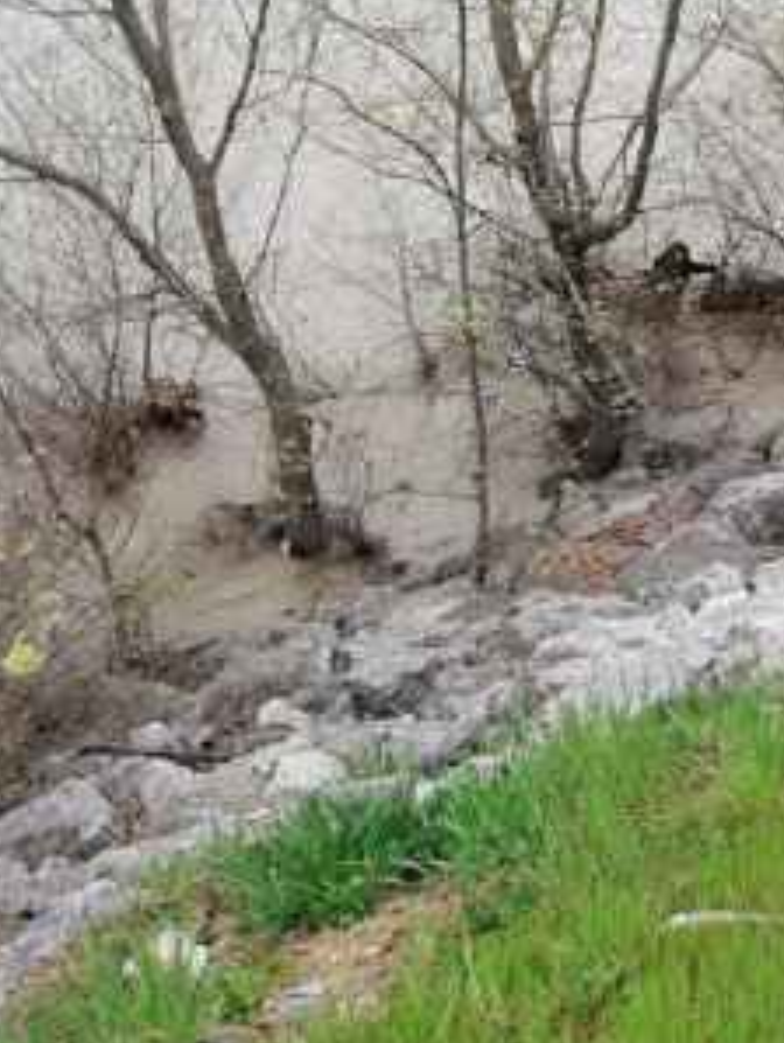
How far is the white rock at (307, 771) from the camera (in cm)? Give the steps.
Endpoints: (268, 781), (345, 767)
Real size ≈ 27.9 cm
Apparent size = √((345 − 268)² + (781 − 767)²) = 78 px
Focal length ≈ 1790 px
Distance from the camera = focal length × real size ÷ apparent size = 1790 × 27.9 ÷ 78 = 640.3 cm
